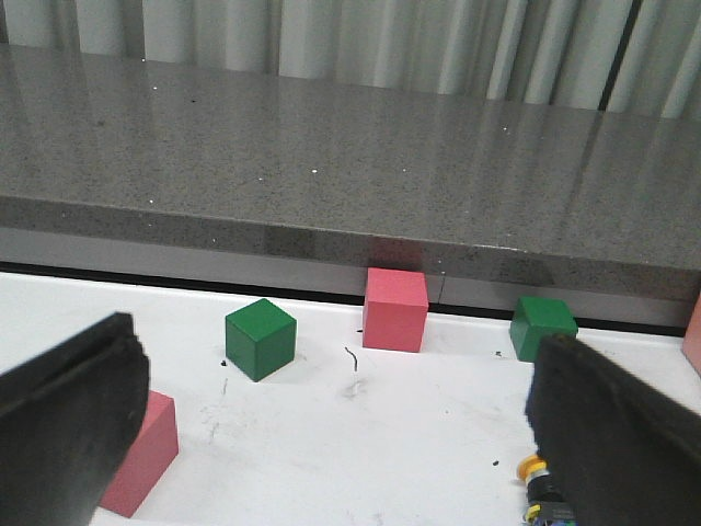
For a two-finger grasp, how wide is the large pink-red cube at (395, 309) (millimeters)? -> 60 mm
In the real world, how wide is the green cube at (261, 331) (millimeters)? -> 72 mm
what is distance of the large pink-red cube at (395, 309) to the camera
Answer in millimeters. -> 520 mm
